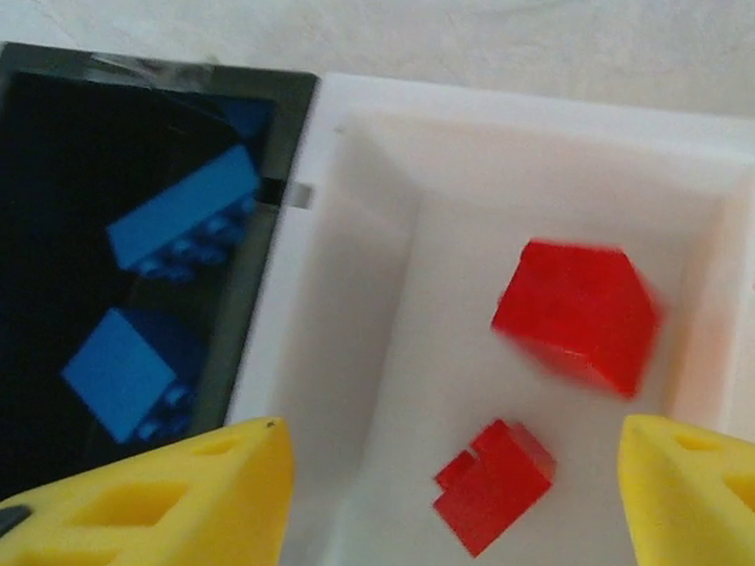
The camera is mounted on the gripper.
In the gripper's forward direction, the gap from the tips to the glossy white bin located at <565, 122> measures 0.070 metres.
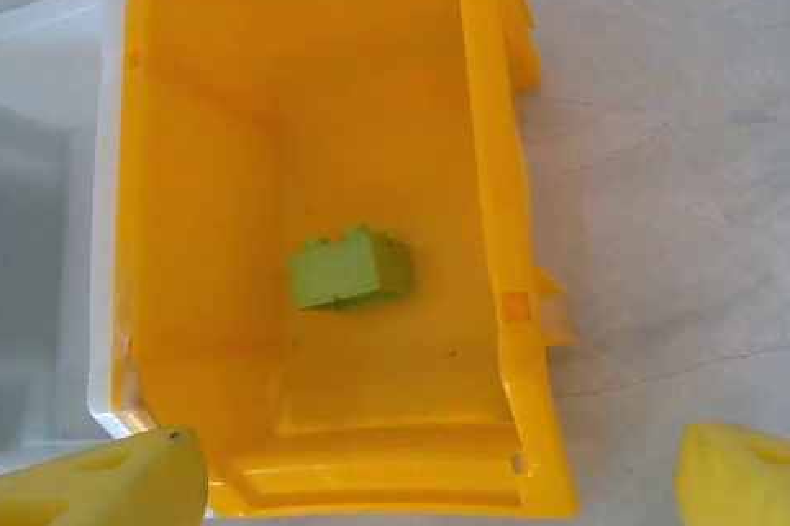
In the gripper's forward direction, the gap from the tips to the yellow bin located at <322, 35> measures 0.183 metres.
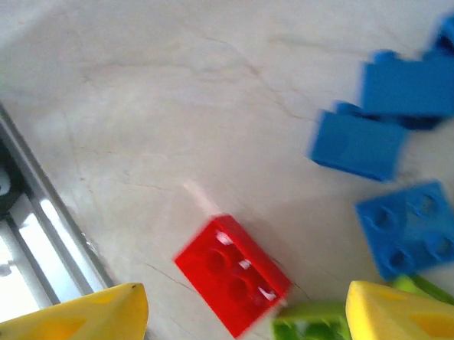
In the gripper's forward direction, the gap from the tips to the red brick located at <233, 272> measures 0.037 metres.
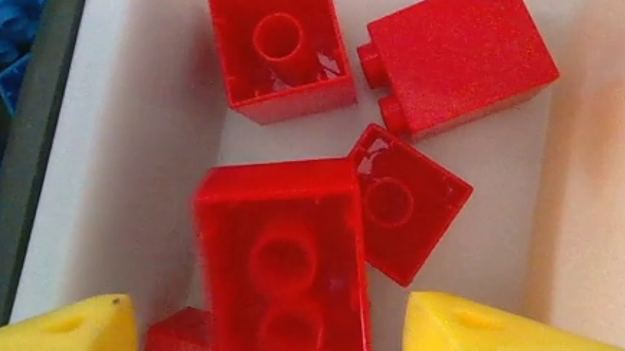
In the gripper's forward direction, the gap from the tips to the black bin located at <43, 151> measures 0.033 metres.
